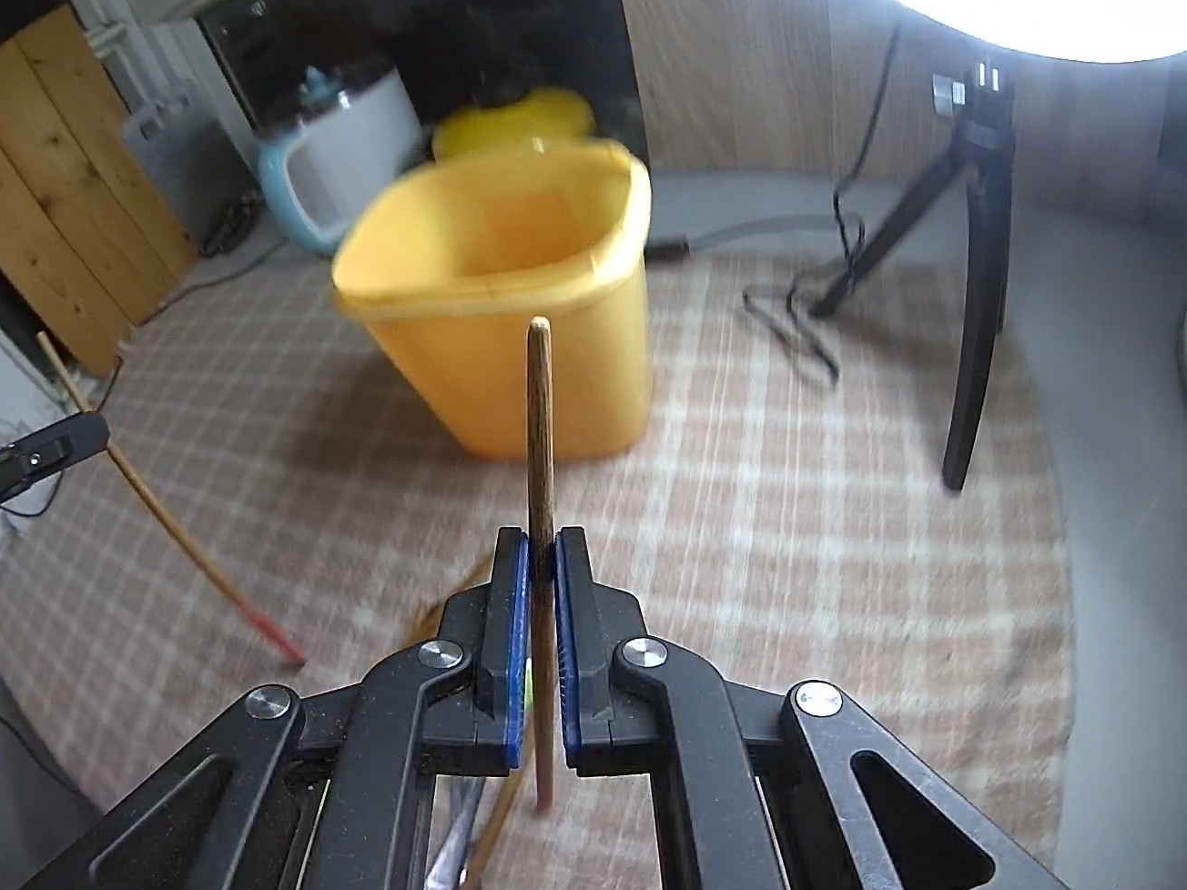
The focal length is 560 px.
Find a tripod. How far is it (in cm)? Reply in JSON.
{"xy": [984, 145], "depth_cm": 16.6}
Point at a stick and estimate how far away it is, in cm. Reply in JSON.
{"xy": [266, 630], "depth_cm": 27.6}
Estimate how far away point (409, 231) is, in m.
0.29
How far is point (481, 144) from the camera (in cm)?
42.3
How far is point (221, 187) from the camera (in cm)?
69.8
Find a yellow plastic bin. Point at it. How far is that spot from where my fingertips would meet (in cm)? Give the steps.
Where the fingertips would meet: pixel (546, 554), depth ≈ 12.9 cm
Yellow plastic bin: pixel (468, 247), depth ≈ 31.8 cm
Ahead = object depth − fingertip depth = 31.8 − 12.9 = 18.9 cm
Right of the fingertips ≈ -4.4 cm
Down from the fingertips ≈ -12.5 cm
Straight-line distance = √(ahead² + right² + down²) = √(18.9² + (-4.4)² + (-12.5)²) = 23.1 cm
